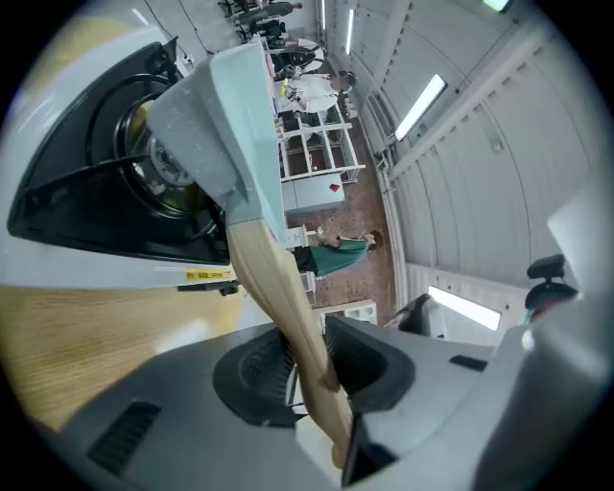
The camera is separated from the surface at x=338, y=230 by 2.9 metres.
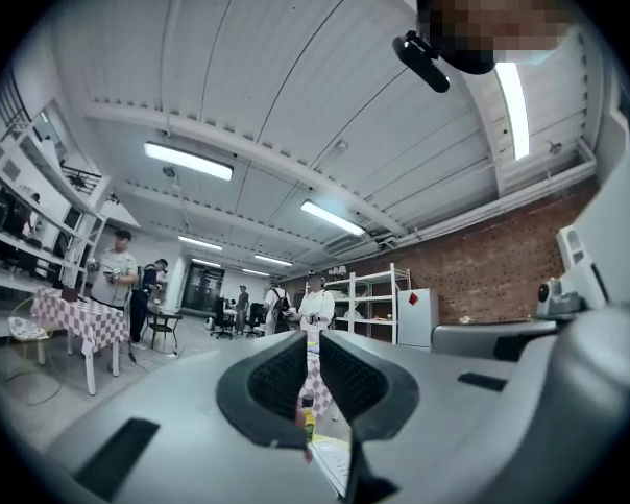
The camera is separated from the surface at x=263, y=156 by 1.6 metres.
